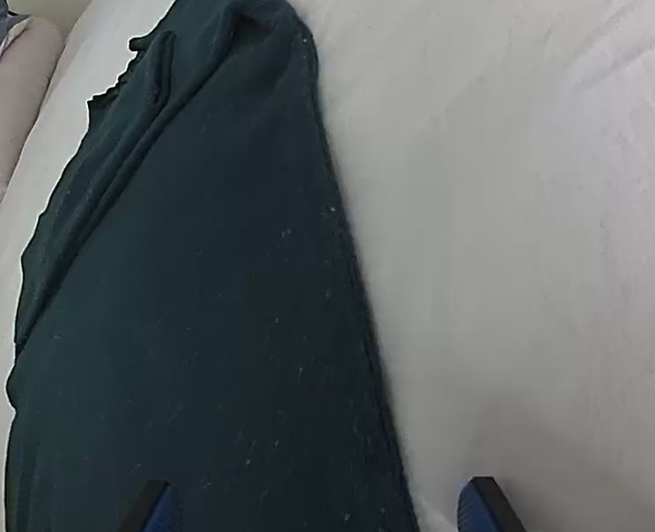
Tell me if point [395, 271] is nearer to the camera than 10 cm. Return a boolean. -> False
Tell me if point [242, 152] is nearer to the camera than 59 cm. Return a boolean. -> True
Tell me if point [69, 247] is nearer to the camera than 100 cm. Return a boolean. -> True
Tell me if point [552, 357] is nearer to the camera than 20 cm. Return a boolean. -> True
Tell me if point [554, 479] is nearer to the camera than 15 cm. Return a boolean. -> True
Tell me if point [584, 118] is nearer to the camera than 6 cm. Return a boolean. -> False
